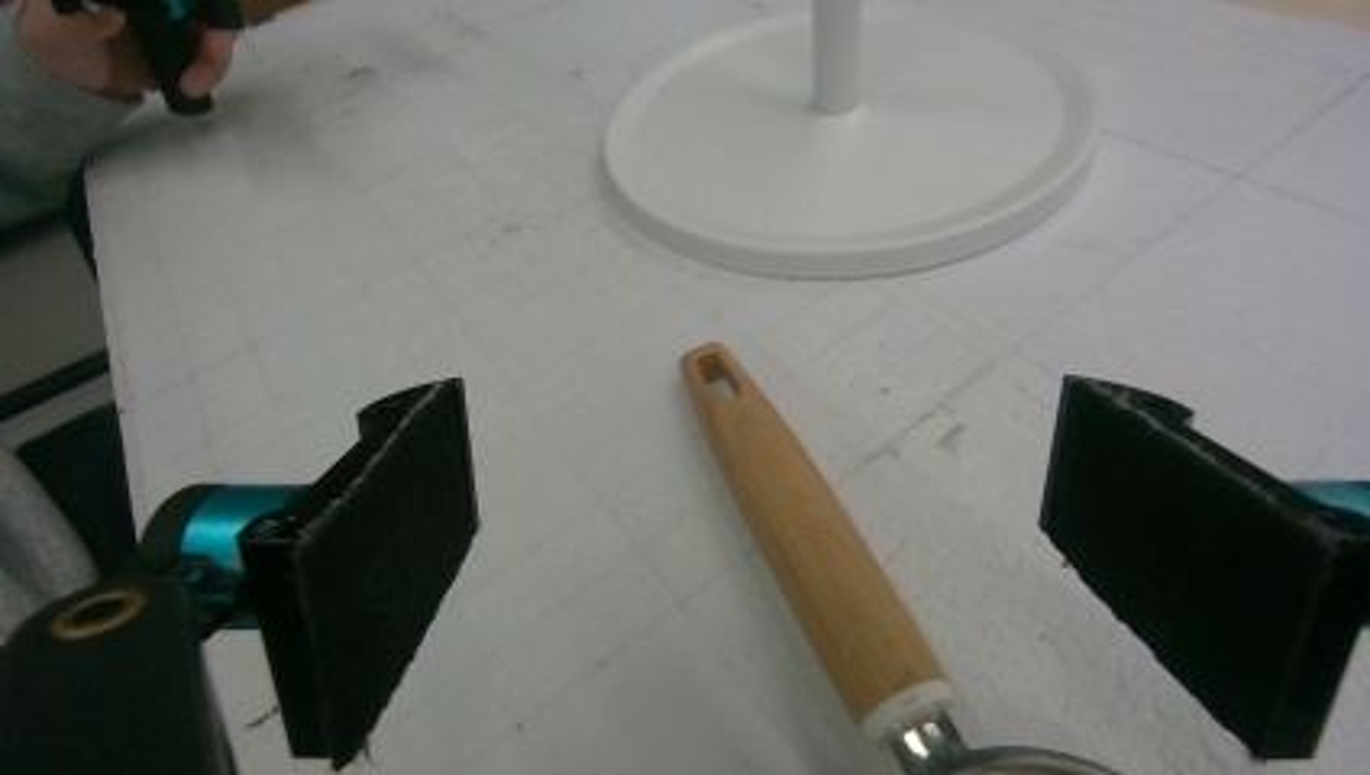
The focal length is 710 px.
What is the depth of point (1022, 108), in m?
0.279
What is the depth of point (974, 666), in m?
0.154
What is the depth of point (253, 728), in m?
0.172
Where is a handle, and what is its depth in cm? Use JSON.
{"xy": [848, 608], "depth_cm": 14.8}
